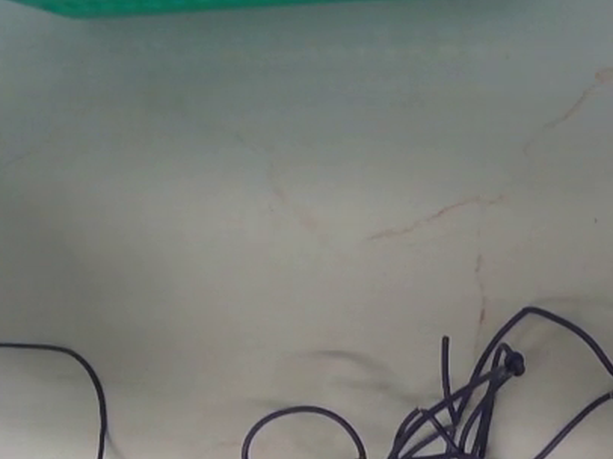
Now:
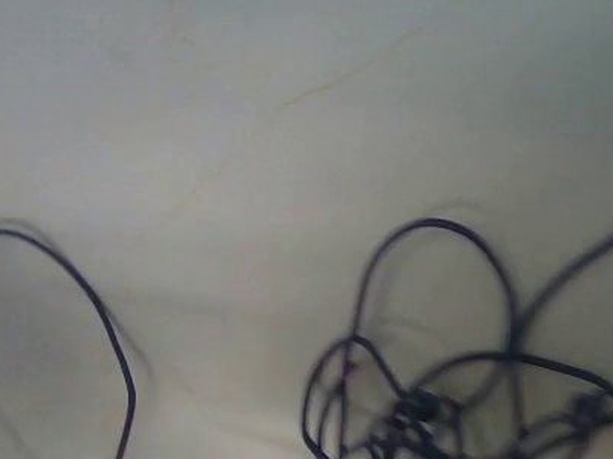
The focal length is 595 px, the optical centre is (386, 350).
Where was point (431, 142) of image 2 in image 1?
[75, 178]
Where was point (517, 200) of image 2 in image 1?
[111, 206]
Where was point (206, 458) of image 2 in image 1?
out of view
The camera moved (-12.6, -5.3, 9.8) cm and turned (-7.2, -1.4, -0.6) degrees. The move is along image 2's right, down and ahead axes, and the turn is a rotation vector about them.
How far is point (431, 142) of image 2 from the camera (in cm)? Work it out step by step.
Same point in image 1: (75, 178)
Lens distortion: small
With the camera's turn undone = (75, 178) rotated by (7.2, 1.4, 0.6) degrees = (82, 93)
Disparity in x = 82 - 431 = -349 px
Pixels from centre = 82 - 386 = -304 px
Depth = (focal length * move right - pixels from centre * move ahead) / disparity = (595 * (-12.6) - (-304) * 9.8) / (-349) = (-7497 - (-2979.2)) / (-349) = -4517.8 / (-349) = 12.9 cm
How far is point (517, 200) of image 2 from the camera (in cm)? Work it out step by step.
Same point in image 1: (111, 206)
Lens distortion: small
With the camera's turn undone = (111, 206) rotated by (7.2, 1.4, 0.6) degrees = (120, 123)
Disparity in x = 120 - 517 = -397 px
Pixels from centre = 120 - 386 = -266 px
Depth = (focal length * move right - pixels from centre * move ahead) / disparity = (595 * (-12.6) - (-266) * 9.8) / (-397) = (-7497 - (-2606.8)) / (-397) = -4890.2 / (-397) = 12.3 cm
